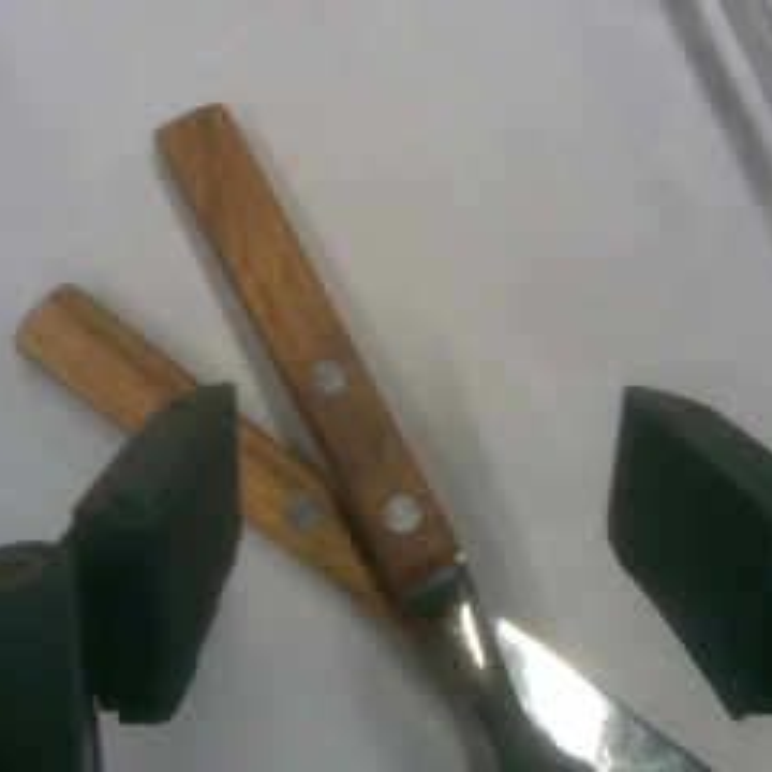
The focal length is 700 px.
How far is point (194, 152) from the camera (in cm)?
13.5
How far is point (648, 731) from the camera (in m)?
0.136
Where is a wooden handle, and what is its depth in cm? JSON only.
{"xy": [403, 529], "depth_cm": 11.8}
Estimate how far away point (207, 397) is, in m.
0.093
